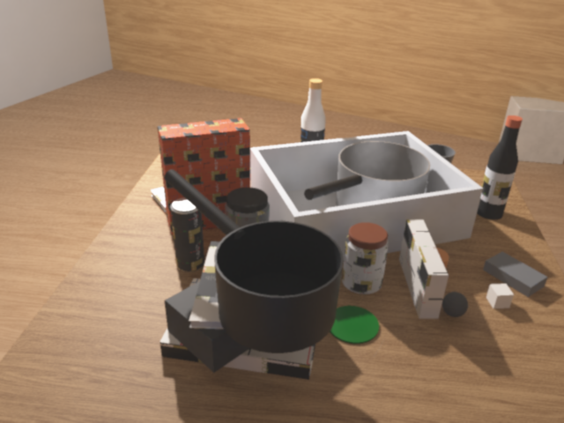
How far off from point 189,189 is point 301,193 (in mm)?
483

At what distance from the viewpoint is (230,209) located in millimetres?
982

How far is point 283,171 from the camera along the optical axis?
1217mm

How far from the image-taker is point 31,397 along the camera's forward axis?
0.74m

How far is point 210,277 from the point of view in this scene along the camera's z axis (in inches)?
31.57

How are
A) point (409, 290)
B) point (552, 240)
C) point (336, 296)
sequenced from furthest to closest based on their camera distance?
point (552, 240), point (409, 290), point (336, 296)

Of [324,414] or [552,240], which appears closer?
[324,414]

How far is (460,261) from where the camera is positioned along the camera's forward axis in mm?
1032

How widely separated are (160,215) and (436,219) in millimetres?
583

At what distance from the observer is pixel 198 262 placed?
38.42 inches

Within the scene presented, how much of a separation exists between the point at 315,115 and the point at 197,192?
1.813ft

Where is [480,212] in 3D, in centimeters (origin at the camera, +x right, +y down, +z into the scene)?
(45.0, 0.3, 117.7)

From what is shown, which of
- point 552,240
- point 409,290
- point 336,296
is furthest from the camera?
point 552,240

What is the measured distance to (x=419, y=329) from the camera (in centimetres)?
86.7

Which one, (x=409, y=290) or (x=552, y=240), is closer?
(x=409, y=290)

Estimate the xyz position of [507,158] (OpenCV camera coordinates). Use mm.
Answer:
(474, -112, 1094)

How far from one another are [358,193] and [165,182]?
39.6cm

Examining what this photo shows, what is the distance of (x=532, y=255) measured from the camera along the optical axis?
1.06m

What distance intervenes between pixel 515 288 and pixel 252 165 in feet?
1.96

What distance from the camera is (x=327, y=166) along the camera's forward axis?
4.091 ft

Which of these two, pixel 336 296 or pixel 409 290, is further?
pixel 409 290

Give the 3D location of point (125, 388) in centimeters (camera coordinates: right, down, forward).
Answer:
(-22.2, 25.1, 75.3)

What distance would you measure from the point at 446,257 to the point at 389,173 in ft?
1.05
